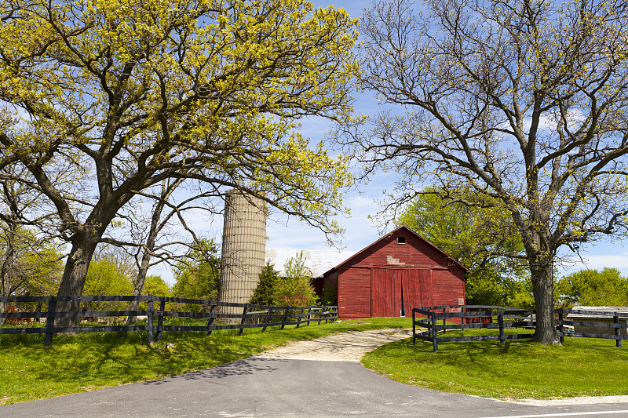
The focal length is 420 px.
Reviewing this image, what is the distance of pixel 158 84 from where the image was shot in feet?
47.3

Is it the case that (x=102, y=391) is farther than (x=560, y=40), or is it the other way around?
(x=560, y=40)

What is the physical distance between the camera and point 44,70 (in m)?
14.7

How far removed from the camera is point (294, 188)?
44.9ft

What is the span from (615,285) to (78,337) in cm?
7748

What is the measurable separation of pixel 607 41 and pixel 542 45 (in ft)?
7.56

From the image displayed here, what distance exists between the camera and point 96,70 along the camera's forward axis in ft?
45.8

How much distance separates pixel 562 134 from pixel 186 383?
58.1ft

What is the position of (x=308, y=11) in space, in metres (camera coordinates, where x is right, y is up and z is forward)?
(-0.18, 6.18, 13.27)

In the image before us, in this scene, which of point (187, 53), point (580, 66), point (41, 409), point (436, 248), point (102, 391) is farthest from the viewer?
point (436, 248)

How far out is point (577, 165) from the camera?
16.8 metres

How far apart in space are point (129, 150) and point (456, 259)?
23.2 metres

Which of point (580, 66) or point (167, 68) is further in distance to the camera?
point (580, 66)

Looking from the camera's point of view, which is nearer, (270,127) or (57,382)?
(57,382)

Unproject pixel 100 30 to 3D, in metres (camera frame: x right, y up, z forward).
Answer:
(-5.87, 4.89, 11.66)

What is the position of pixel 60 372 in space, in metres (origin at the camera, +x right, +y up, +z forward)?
(-6.45, -4.16, 10.82)

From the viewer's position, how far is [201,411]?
7.63 meters

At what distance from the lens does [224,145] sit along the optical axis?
537 inches

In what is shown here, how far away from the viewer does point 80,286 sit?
46.7 ft

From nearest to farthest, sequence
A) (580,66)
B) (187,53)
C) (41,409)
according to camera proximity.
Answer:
1. (41,409)
2. (187,53)
3. (580,66)

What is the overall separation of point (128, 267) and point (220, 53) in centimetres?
5420

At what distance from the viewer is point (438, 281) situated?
112ft

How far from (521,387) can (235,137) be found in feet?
34.8
